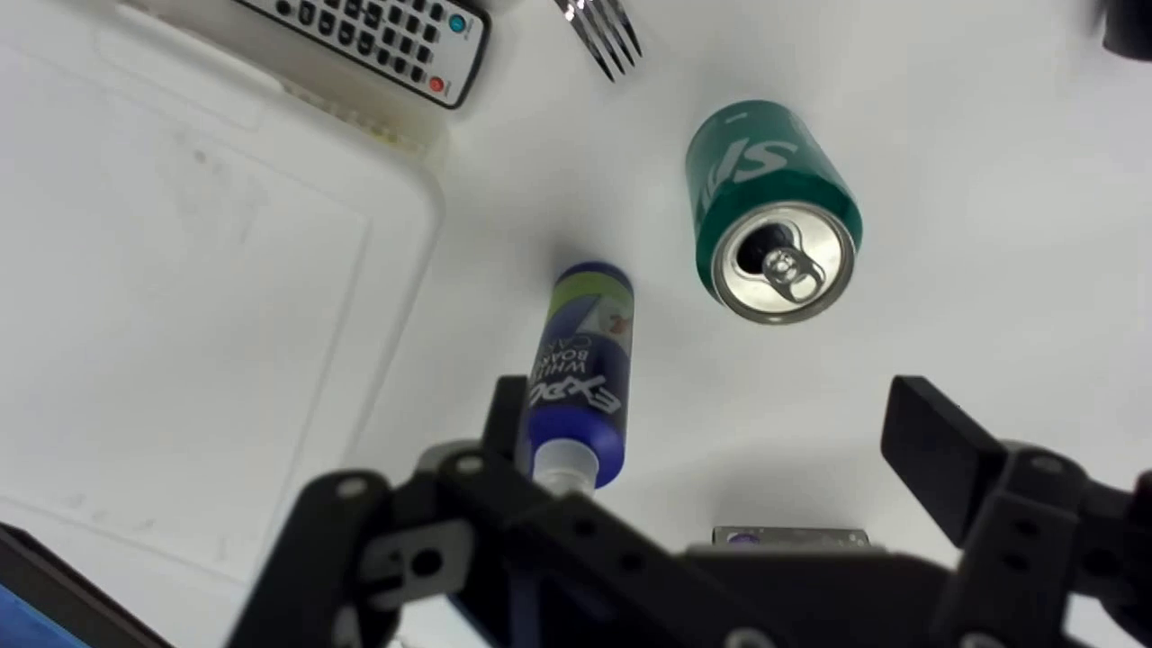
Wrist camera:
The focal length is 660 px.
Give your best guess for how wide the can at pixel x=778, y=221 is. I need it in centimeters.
5.9 centimeters

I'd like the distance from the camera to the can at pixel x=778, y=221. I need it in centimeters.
24.5 centimeters

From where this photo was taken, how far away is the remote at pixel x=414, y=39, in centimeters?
31.4 centimeters

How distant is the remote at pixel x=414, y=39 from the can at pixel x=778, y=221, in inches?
7.6 inches

